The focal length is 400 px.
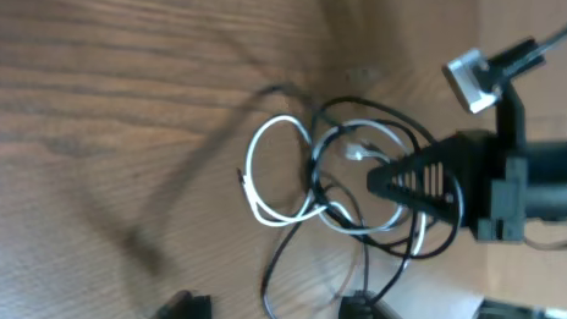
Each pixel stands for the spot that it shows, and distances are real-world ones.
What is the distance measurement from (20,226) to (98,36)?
0.375ft

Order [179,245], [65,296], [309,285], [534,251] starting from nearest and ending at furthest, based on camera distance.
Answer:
[65,296]
[179,245]
[309,285]
[534,251]

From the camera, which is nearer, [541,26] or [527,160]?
[527,160]

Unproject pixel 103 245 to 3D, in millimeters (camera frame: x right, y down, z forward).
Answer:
(-107, 51, 231)

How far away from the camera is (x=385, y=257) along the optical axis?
51.0 centimetres

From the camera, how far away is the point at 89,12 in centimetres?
22.7

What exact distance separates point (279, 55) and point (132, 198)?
0.18m

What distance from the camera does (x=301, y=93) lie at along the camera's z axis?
14.87 inches

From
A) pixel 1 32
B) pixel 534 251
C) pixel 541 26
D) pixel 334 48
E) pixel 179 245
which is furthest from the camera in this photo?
pixel 534 251

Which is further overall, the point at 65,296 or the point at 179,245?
the point at 179,245

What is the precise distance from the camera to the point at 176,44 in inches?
10.70

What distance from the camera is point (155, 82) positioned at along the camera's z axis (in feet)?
0.85

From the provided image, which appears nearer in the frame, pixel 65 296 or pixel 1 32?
pixel 1 32

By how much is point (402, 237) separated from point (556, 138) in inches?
18.17

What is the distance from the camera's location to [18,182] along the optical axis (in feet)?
0.65

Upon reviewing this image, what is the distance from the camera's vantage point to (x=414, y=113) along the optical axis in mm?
583

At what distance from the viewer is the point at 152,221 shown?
25.6 cm

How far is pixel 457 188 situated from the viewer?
11.27 inches

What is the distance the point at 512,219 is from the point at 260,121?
0.648 feet

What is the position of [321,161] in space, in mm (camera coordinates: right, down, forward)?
(38, 3, 398)

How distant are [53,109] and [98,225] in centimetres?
7.0

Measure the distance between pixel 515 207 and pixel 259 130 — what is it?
0.638ft

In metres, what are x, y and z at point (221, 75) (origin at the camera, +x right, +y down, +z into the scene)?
(-0.047, -0.064, 0.303)
